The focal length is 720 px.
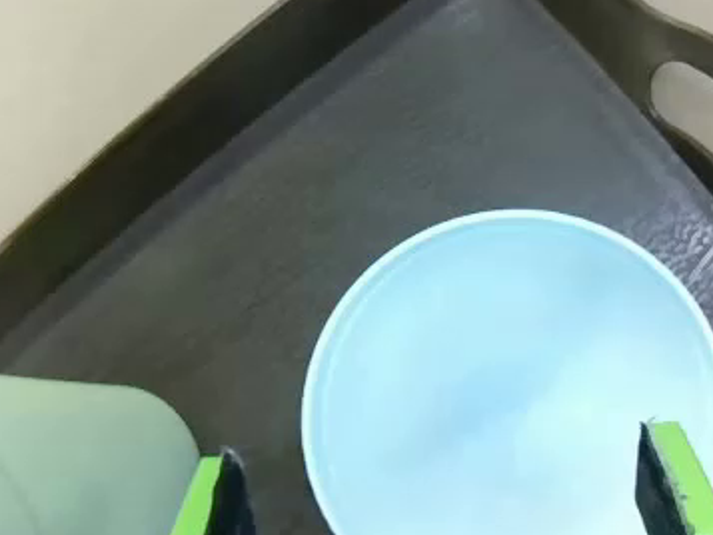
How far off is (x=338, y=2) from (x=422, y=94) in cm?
4.5

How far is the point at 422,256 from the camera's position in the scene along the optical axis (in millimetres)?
192

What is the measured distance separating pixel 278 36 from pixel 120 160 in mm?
73

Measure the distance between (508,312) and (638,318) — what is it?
0.112ft

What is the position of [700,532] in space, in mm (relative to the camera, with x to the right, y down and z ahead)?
(51, 41, 96)

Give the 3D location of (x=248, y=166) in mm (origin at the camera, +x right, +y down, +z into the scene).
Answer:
(-40, -37, 265)

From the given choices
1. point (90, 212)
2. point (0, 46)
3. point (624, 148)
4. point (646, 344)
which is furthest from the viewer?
point (0, 46)

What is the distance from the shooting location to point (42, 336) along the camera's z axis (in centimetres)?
27.9

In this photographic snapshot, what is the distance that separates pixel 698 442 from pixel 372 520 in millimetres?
88

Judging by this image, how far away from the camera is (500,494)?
0.18m

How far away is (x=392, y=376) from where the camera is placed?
19.2 cm

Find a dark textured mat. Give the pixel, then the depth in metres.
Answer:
[360, 170], 0.255 metres

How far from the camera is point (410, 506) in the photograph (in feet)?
0.62

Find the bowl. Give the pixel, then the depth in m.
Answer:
(518, 412), 0.185 m

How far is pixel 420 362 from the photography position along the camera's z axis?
19.1 centimetres

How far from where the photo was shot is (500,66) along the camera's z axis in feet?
0.81

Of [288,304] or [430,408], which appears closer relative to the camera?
[430,408]

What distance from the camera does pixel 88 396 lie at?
0.22 m

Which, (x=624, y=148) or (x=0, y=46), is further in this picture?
(x=0, y=46)
